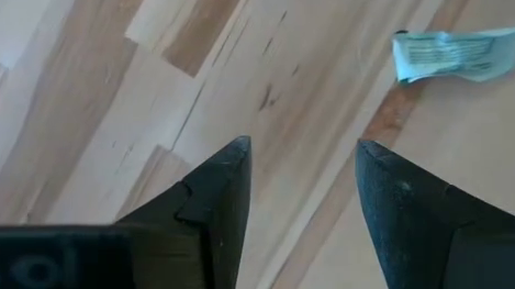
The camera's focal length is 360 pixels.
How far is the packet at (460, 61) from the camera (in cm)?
17.2
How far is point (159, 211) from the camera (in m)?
0.062
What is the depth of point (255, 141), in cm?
18.4
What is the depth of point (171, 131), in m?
0.186
